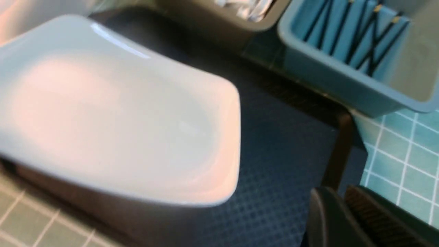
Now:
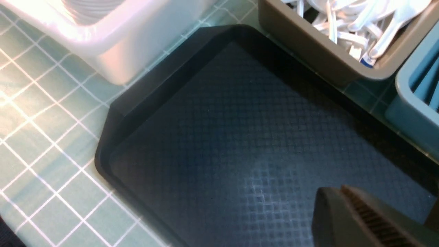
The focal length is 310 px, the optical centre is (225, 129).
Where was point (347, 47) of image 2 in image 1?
[235, 9]
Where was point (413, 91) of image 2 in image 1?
[305, 44]
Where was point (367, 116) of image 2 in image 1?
[267, 71]
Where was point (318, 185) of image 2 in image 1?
hidden
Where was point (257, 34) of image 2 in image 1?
[153, 12]
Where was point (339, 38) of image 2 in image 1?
[227, 3]
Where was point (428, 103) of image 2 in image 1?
[319, 52]
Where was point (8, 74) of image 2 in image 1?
out of view
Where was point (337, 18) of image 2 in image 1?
out of view
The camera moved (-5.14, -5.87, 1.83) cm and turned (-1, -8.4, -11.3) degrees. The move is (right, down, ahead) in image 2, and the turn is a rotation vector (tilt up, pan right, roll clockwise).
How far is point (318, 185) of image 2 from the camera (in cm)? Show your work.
Same point in image 1: hidden, so can't triangulate
Estimated depth ≈ 41.1 cm
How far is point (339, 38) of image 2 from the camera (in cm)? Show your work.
Same point in image 1: (227, 3)
Lens distortion: small
Without the rotation = (227, 3) rotated by (1, 8.4, 11.3) degrees = (299, 2)
Disparity in x = 299 - 339 = -40 px
Pixels from centre = 299 - 225 = 74 px
Depth = (focal length * move right - pixels from centre * move ahead) / disparity = (310 * (-5.14) - 74 * 1.83) / (-40) = (-1593.4 - 135.42) / (-40) = -1728.82 / (-40) = 43.2 cm
